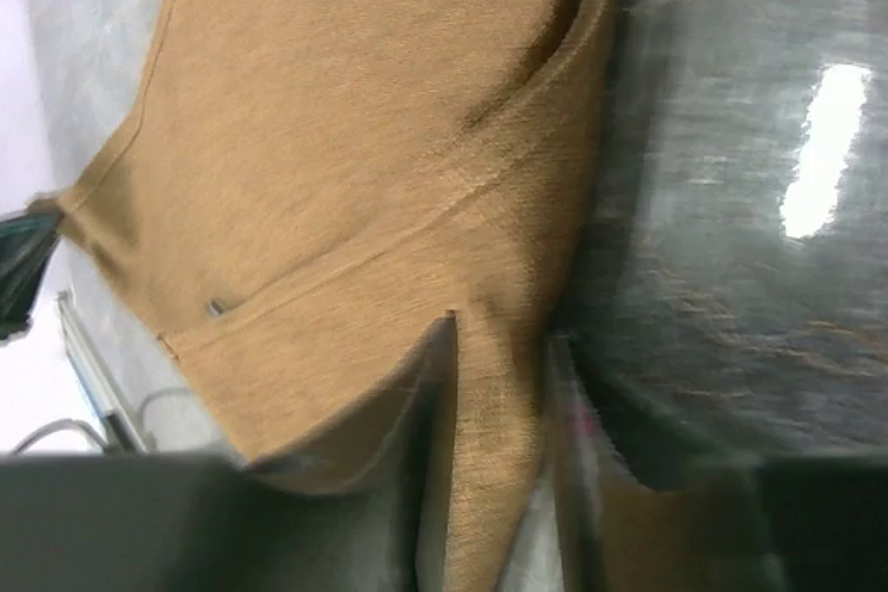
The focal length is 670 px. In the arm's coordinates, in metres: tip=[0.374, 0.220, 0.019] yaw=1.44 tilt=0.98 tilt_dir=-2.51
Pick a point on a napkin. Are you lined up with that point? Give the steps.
Napkin: pixel (361, 87)
Spot straight below the gripper: (501, 334)
Offset right in the image: about -0.067 m
Offset up in the image: about 0.055 m
Image right, in the arm's axes = (cos(yaw), sin(yaw)) = (cos(1.44), sin(1.44)) = (0.130, 0.991)
Image up, in the arm's axes = (-sin(yaw), cos(yaw)) = (-0.991, 0.130)
Move = offset right * image right + offset up * image up = -0.067 * (0.130, 0.991) + 0.055 * (-0.991, 0.130) = (-0.063, -0.059) m
New position = tip + move = (0.374, 0.220) + (-0.063, -0.059) = (0.311, 0.161) m
Length of the move = sqrt((-0.063)^2 + (-0.059)^2) = 0.086 m
Lined up (within 0.02 m)? 0.086 >= 0.02, so no
